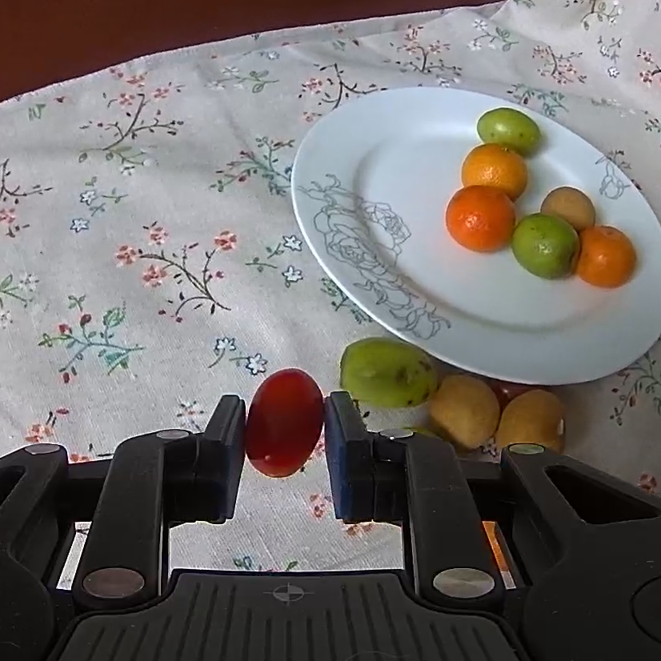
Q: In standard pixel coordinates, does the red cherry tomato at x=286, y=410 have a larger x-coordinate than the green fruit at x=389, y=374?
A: No.
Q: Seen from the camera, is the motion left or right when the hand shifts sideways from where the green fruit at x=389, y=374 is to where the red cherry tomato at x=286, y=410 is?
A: Left.
